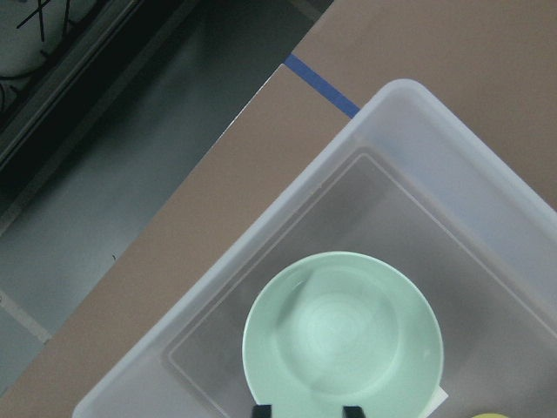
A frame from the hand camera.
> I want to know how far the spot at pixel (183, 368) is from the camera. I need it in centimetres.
29.6 centimetres.
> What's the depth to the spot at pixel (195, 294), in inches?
7.8 inches.
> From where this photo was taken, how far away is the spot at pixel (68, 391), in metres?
0.298 metres.
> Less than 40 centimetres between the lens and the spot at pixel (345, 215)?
Yep.
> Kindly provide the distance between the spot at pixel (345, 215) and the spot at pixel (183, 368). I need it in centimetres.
16.3 centimetres.
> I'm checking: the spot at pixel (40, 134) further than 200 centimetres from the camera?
Nope.
